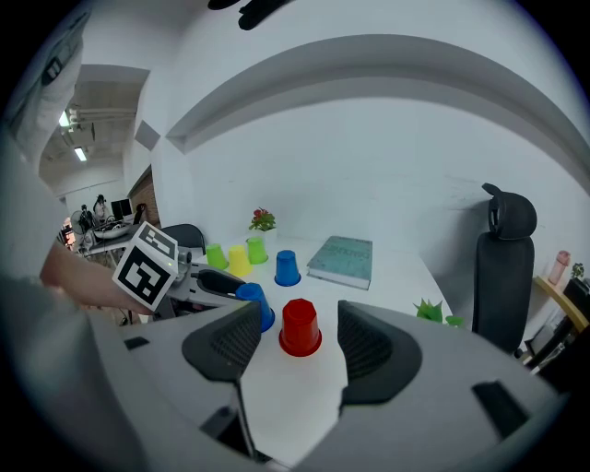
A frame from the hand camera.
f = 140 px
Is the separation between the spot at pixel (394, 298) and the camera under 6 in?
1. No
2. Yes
1
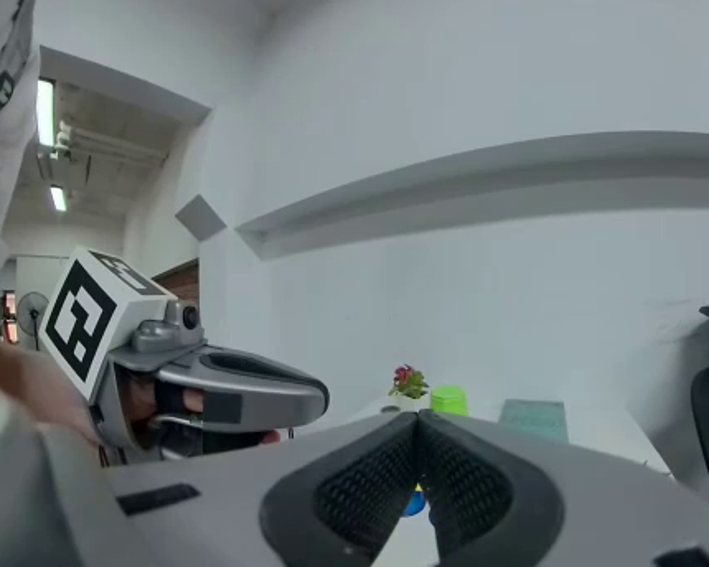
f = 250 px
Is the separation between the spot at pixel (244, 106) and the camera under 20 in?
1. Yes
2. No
2
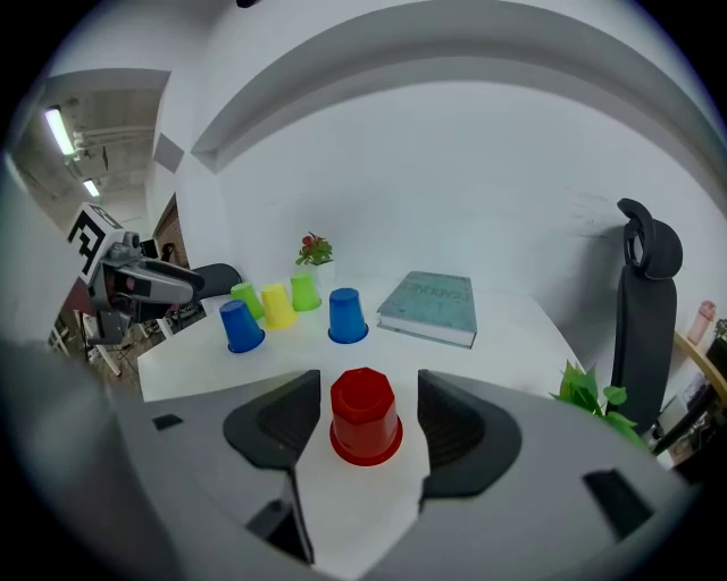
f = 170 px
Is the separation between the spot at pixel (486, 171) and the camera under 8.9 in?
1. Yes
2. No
2
